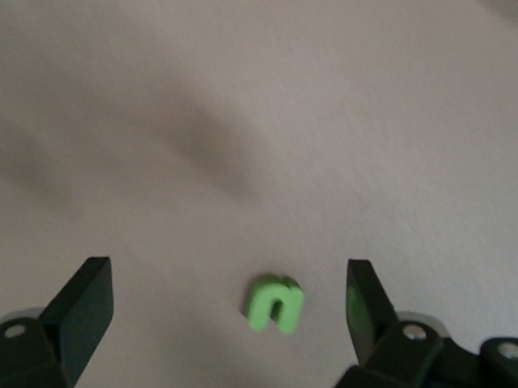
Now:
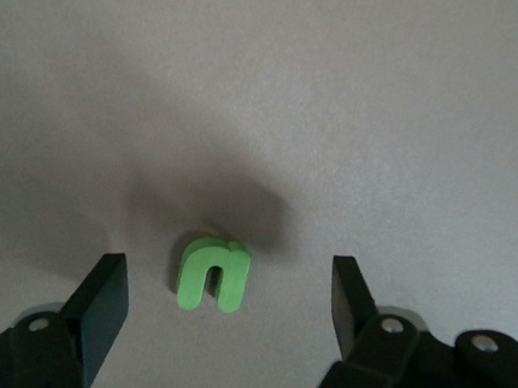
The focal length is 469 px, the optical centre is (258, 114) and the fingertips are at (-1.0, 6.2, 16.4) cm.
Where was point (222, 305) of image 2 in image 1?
[282, 328]
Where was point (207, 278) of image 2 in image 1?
[271, 308]
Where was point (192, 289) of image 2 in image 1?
[260, 317]
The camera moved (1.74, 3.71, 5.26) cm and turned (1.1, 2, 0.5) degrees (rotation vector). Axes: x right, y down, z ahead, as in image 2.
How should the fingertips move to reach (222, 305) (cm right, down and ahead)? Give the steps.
Same point in image 1: (282, 328)
Lens distortion: small
With the camera's turn undone = (282, 328) rotated by (-1.1, -2, -0.5) degrees = (268, 339)
Parallax in x = 268 - 222 = 46 px
Pixels from centre = 268 - 258 = 10 px
Depth = (focal length * move right - pixels from centre * move ahead) / parallax = (469 * 1.74 - 10 * 5.26) / 46 = (816.06 - 52.6) / 46 = 763.46 / 46 = 16.6 cm
Right of the camera = (x - centre x) * depth / focal length = (222 - 258) * 16.6 / 469 = -1.3 cm
Down from the camera = (y - centre y) * depth / focal length = (305 - 114) * 16.6 / 469 = 6.8 cm
Offset = (right, down, depth) - fingertips = (-1.3, 6.8, 16.6) - (-1.0, 6.2, 16.4) = (-0.3, 0.6, 0.2) cm
Between the fingers? yes
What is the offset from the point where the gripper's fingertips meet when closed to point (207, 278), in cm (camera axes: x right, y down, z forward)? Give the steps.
Same point in image 1: (271, 308)
Lens distortion: small
With the camera's turn undone = (271, 308) rotated by (-1.1, -2, -0.5) degrees = (256, 318)
Parallax in x = 256 - 207 = 49 px
Pixels from centre = 256 - 258 = -2 px
Depth = (focal length * move right - pixels from centre * move ahead) / parallax = (469 * 1.74 - (-2) * 5.26) / 49 = (816.06 - (-10.52)) / 49 = 826.58 / 49 = 16.9 cm
Right of the camera = (x - centre x) * depth / focal length = (207 - 258) * 16.9 / 469 = -1.8 cm
Down from the camera = (y - centre y) * depth / focal length = (278 - 114) * 16.9 / 469 = 5.9 cm
Offset = (right, down, depth) - fingertips = (-1.8, 5.9, 16.9) - (-1.0, 6.2, 16.4) = (-0.8, -0.3, 0.5) cm
Between the fingers? yes
